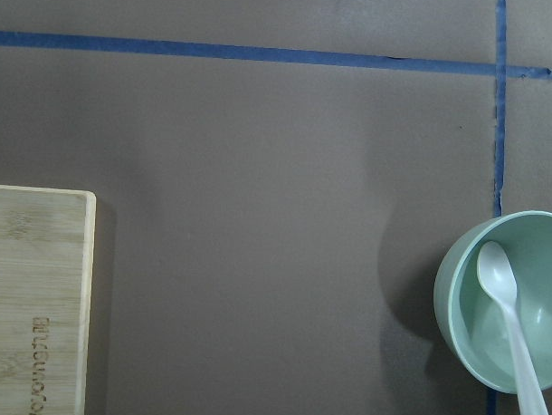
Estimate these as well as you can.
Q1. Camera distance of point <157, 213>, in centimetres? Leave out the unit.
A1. 30.9

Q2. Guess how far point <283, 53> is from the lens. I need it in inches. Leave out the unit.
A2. 12.7

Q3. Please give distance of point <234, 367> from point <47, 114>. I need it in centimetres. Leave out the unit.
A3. 22.8

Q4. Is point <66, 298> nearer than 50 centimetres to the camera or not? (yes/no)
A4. yes

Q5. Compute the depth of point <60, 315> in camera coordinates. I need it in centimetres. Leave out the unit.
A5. 28.7

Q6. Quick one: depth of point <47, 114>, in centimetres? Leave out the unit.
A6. 29.4

